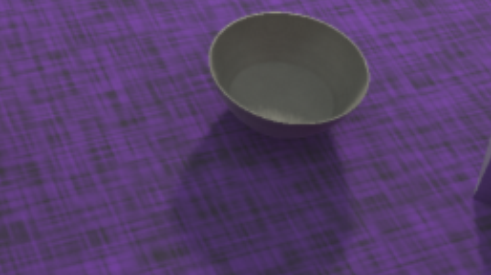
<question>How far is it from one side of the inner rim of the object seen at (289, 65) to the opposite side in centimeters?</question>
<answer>8</answer>
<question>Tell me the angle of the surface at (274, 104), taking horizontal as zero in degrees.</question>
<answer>0</answer>
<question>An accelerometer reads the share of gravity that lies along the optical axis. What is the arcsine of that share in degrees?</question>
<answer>46</answer>
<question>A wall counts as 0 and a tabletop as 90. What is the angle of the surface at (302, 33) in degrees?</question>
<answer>25</answer>
